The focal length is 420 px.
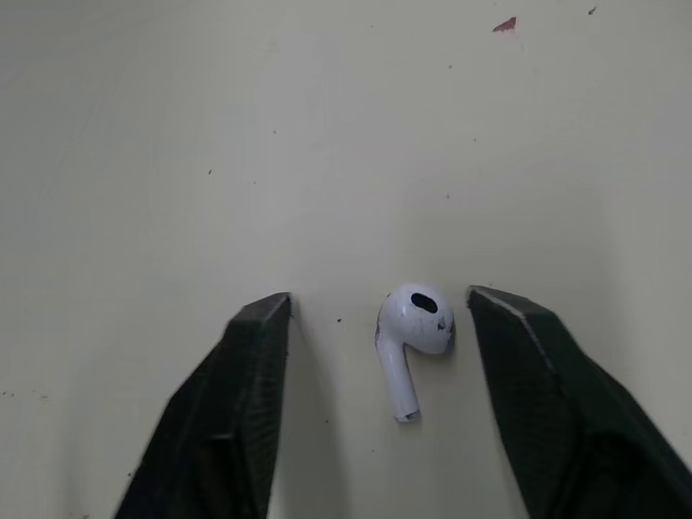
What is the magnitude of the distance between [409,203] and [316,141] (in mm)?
30

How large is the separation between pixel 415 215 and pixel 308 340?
0.040m

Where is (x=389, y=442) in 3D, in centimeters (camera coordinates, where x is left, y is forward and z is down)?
(-1.0, 9.8, 4.2)

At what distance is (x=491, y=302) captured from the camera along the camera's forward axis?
9.0 cm

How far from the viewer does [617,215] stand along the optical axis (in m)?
0.101

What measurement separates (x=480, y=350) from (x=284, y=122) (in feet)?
0.249

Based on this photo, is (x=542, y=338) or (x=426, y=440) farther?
(x=426, y=440)

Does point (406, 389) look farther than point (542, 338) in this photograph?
Yes

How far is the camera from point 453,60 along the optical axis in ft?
0.364

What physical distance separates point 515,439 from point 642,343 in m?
0.042

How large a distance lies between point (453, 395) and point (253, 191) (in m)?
0.071

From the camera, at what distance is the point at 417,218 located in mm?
105

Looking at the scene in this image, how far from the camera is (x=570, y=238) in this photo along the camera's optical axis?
0.101 metres

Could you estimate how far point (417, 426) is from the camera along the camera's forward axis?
0.319ft

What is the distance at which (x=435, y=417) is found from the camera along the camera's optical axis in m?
0.097

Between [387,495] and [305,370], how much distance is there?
1.34 inches

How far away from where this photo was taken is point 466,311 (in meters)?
0.100

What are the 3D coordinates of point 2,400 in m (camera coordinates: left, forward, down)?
(0.089, 0.108, 0.036)

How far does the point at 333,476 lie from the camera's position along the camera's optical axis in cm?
9.8

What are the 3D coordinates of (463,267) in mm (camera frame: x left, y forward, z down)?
(-28, 102, 1)

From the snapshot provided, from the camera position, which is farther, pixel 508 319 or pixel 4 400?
pixel 4 400
